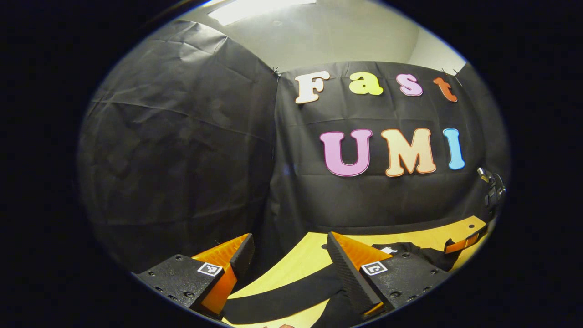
For this image, is the camera closer to the point at (213, 201) or not, when compared with the point at (334, 199)?
A. Yes B. No
A
For this image, is the camera closer to the point at (370, 128) or not, when compared with the point at (335, 94)?
A. Yes B. No
A
For this image, is the camera closer to the point at (308, 256) or not, when compared with the point at (334, 131)?
A. Yes B. No
A
